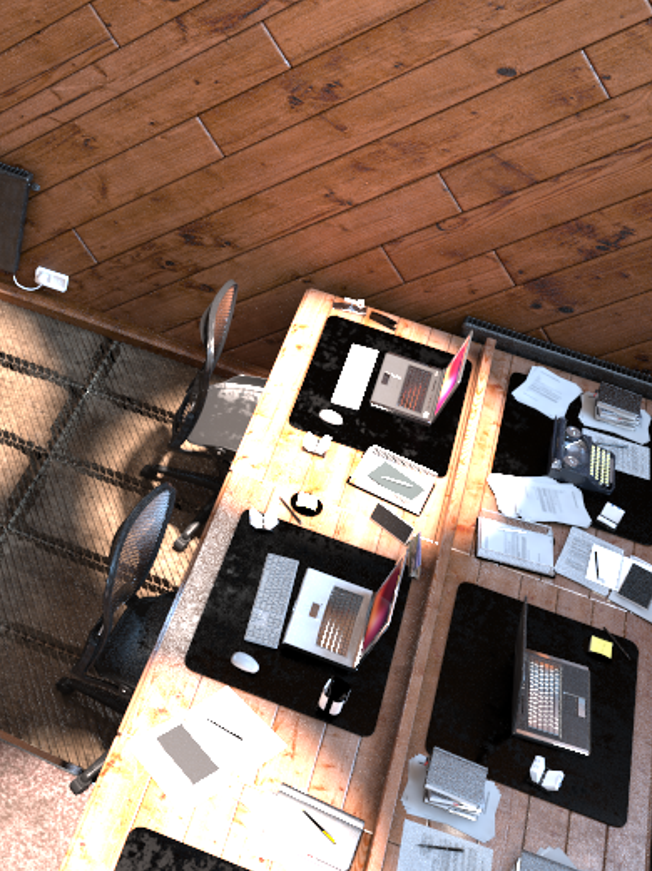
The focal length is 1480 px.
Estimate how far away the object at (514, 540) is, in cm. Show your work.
Opposite edges: (476, 533), (554, 554)
Actual span ≈ 31.4 cm
Span in pixels = √((554 - 476)² + (554 - 533)²) = 81 px
Depth = focal length × actual span / span in pixels = 1480 × 31.4 / 81 = 573.7 cm
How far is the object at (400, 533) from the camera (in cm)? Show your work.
Opposite edges: (376, 504), (420, 568)
Actual span ≈ 30.0 cm
Span in pixels = √((420 - 376)² + (568 - 504)²) = 78 px
Depth = focal length × actual span / span in pixels = 1480 × 30.0 / 78 = 569.2 cm
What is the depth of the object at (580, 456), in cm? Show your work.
Opposite edges: (556, 418), (610, 495)
Actual span ≈ 39.1 cm
Span in pixels = √((610 - 556)² + (495 - 418)²) = 94 px
Depth = focal length × actual span / span in pixels = 1480 × 39.1 / 94 = 615.6 cm
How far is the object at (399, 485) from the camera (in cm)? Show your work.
Opposite edges: (358, 462), (428, 497)
Actual span ≈ 31.9 cm
Span in pixels = √((428 - 358)² + (497 - 462)²) = 78 px
Depth = focal length × actual span / span in pixels = 1480 × 31.9 / 78 = 605.3 cm
